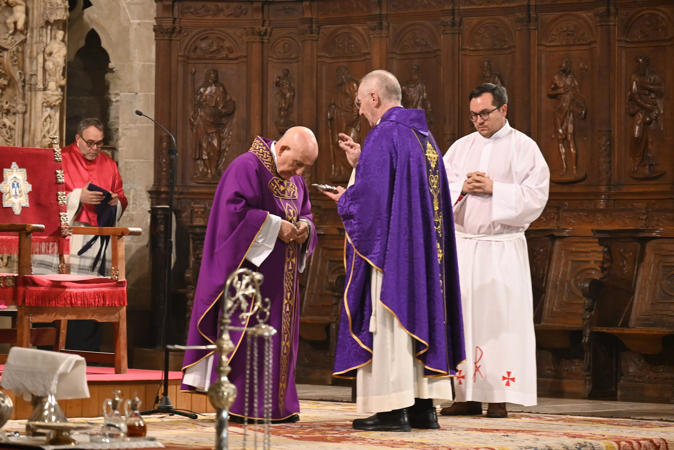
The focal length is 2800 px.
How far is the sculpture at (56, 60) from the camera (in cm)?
1790.0
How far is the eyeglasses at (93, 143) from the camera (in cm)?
1735.2
